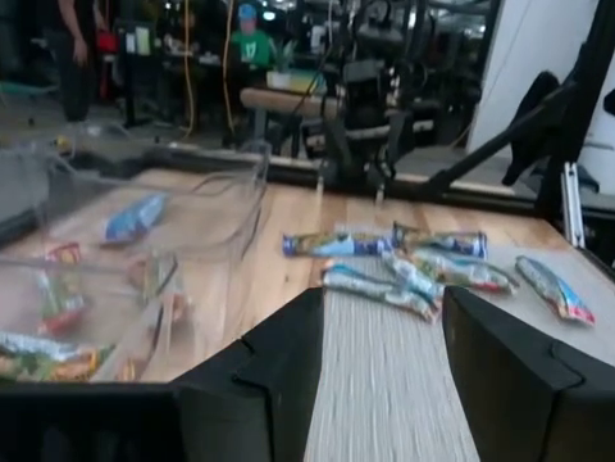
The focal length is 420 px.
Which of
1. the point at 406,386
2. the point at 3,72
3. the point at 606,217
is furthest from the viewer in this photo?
the point at 3,72

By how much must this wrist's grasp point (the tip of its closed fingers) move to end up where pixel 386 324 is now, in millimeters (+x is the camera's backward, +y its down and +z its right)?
(-294, 71, 57)

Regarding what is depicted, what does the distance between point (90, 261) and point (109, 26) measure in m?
3.823

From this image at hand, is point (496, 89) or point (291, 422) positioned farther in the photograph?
point (496, 89)

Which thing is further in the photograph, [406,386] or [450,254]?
[450,254]

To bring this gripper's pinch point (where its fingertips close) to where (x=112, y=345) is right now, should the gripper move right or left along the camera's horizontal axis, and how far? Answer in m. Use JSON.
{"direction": "left", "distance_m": 0.174}

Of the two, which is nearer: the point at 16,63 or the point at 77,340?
the point at 77,340

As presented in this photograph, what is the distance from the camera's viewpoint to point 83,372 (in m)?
0.289

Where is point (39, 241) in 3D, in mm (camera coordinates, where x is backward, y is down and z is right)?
(-495, 12, -300)

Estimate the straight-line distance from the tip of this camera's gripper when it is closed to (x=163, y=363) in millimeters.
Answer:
275

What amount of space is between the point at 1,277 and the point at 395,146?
454mm

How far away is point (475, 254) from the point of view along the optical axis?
0.535 meters

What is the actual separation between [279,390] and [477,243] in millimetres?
528

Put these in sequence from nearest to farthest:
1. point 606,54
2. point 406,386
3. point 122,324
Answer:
point 406,386 → point 122,324 → point 606,54

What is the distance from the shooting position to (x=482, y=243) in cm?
54.2

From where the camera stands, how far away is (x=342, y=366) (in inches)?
13.58

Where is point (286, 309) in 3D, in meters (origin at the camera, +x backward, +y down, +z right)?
(-0.090, 0.017, -0.004)

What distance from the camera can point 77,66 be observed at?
3.567 metres

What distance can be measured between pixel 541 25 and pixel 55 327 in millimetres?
3913

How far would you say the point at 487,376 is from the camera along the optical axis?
2.96 inches

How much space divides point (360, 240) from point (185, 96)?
11.197ft

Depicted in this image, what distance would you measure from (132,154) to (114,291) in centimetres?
41.3

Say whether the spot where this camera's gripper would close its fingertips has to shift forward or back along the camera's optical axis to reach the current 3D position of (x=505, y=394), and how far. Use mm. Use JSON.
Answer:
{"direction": "back", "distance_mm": 39}

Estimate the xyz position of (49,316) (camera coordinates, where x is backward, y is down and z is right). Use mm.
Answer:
(-370, 72, -216)

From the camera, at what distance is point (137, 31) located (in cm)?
342.5

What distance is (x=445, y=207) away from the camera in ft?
2.398

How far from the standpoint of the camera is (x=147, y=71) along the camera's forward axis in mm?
3599
